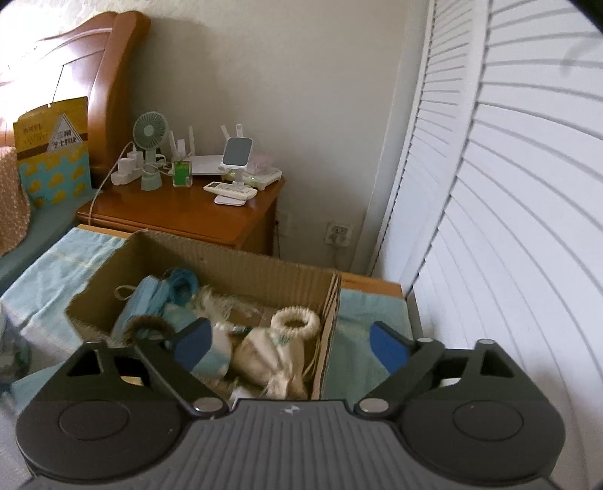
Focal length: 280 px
> Find out if pixel (243, 328) is farther than 0.1m from the camera
a: Yes b: No
a
> Is pixel (304, 32) more in the foreground than pixel (500, 277)?
a: Yes b: No
b
> Tell me how far it is between pixel (243, 328) and pixel (447, 269).
a: 0.23m b: 0.15m
a
> Quick one: pixel (381, 124) nearer the lens than pixel (328, 282)?
a: No b: Yes
a
> Do you think pixel (261, 449) or pixel (447, 269) is closer to the camera?
a: pixel (447, 269) b: pixel (261, 449)
b
